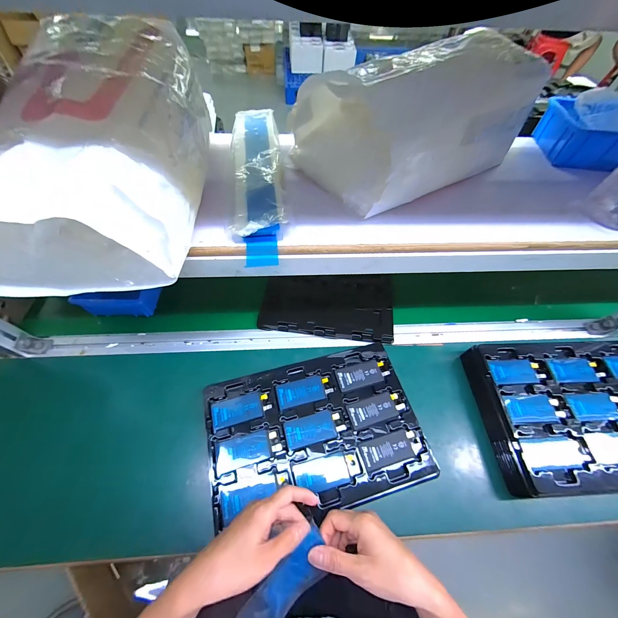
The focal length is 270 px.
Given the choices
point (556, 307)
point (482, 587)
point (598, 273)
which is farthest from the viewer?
point (482, 587)

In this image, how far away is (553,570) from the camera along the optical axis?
3.338ft

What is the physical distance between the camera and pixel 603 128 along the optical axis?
1.537ft

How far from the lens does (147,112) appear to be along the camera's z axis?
28.7 centimetres

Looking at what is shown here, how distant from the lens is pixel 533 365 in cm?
48.0

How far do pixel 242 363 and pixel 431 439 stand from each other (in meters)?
0.386

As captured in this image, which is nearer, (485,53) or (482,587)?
(485,53)

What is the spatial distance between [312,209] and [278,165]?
0.106 meters

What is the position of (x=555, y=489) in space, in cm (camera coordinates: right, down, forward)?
(34.2, 25.1, 37.6)

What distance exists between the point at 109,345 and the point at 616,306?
993mm

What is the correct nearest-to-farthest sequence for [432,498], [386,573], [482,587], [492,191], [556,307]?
[386,573]
[432,498]
[492,191]
[556,307]
[482,587]

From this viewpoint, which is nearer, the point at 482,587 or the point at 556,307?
the point at 556,307

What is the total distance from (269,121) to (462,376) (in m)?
0.601

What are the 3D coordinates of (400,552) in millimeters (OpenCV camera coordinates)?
(100, 268, 298)

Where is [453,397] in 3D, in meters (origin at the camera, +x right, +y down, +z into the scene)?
(0.267, 0.164, 0.502)

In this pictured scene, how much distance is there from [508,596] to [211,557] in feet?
4.859

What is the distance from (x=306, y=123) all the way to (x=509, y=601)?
1.758 meters

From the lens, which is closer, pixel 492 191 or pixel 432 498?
pixel 432 498

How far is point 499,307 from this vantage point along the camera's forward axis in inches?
25.90

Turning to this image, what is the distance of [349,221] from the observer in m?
0.401

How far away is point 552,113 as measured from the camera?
49.1 cm

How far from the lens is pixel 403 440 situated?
437 millimetres

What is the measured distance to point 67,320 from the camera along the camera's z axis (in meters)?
0.622
